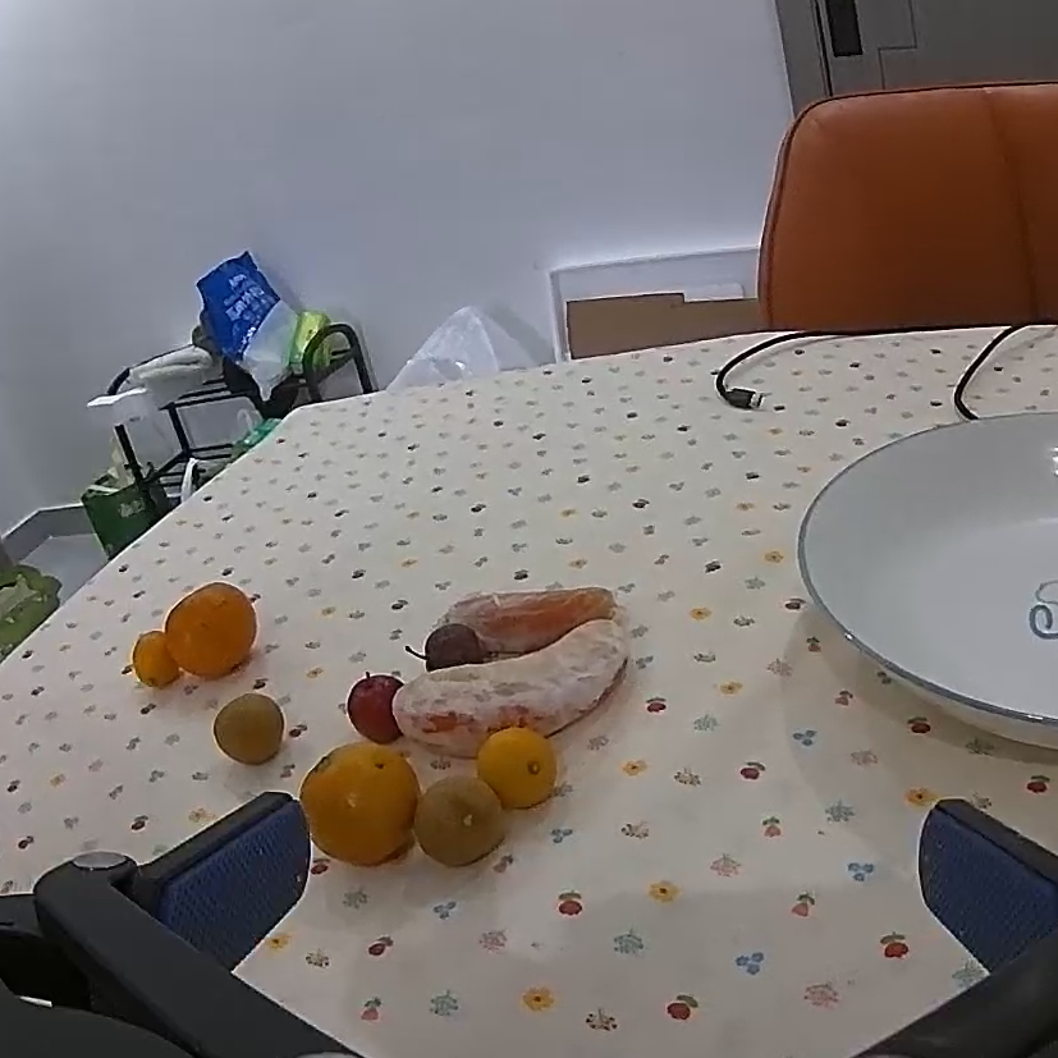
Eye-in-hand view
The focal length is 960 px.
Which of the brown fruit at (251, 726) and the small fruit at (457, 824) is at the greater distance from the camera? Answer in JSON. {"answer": "brown fruit"}
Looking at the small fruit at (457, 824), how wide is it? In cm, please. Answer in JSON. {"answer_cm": 2.8}
